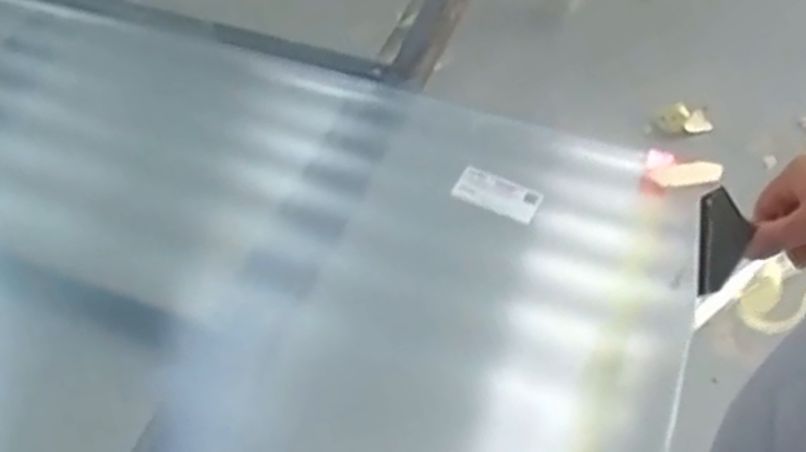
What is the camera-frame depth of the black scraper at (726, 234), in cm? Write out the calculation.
Edges: (722, 185), (718, 291)
Actual span across the view ≈ 8.1 cm
Span in the image = √((722 - 718)² + (291 - 185)²) = 106 px
Focal length ≈ 860 px
Distance = focal length · actual span / span in the image = 860 · 8.1 / 106 = 65.7 cm
